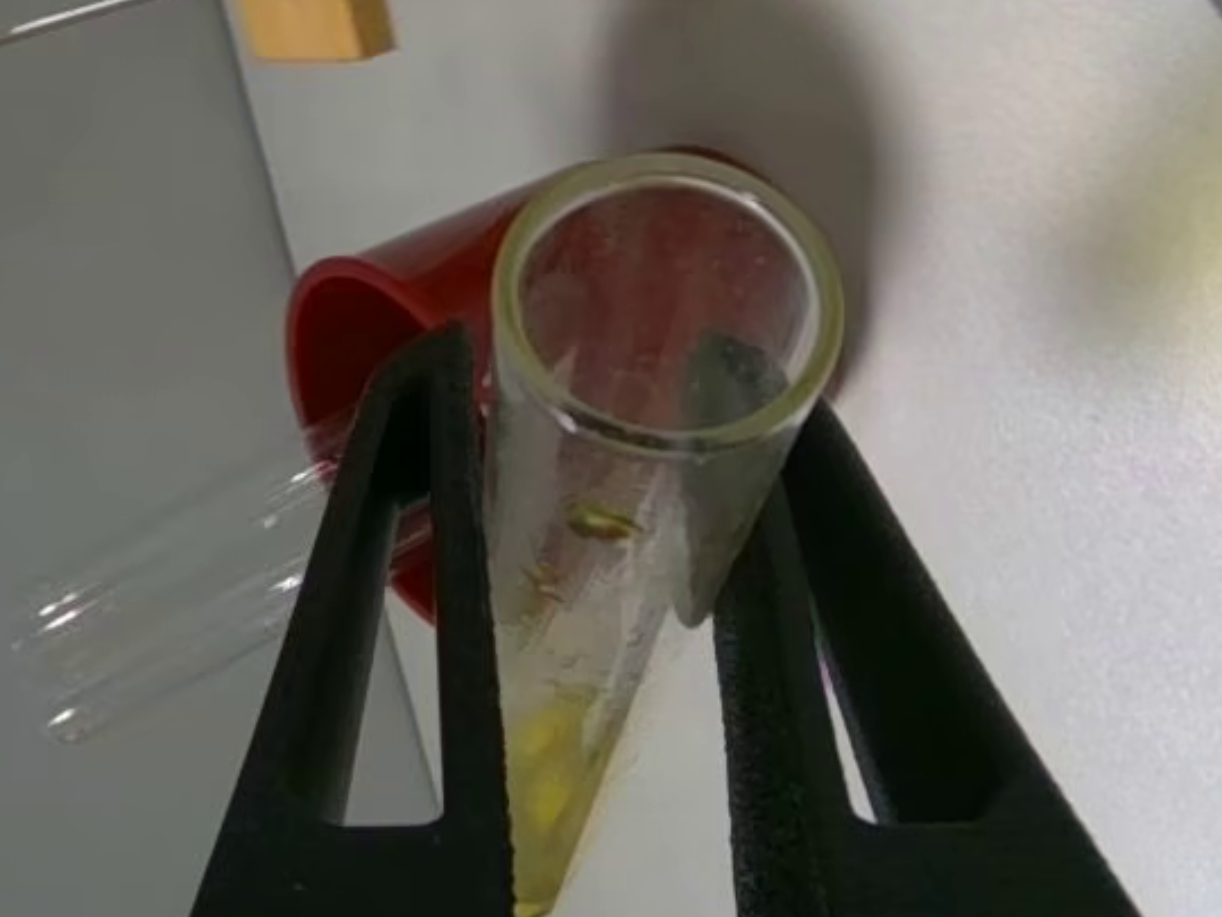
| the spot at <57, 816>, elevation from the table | 14 cm |
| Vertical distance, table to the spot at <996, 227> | 0 cm |
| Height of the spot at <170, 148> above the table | 3 cm |
